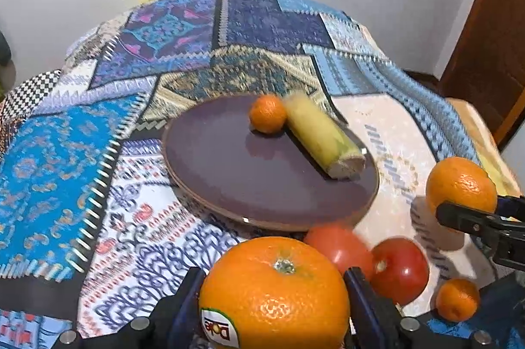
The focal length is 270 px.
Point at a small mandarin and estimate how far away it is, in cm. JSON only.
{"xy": [268, 114], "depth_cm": 24.2}
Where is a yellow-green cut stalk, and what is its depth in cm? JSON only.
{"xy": [325, 141], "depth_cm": 22.2}
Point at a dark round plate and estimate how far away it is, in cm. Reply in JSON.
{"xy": [233, 179], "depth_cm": 21.0}
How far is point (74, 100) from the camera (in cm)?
28.4
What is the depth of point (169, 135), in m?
0.21
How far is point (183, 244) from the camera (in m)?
0.17
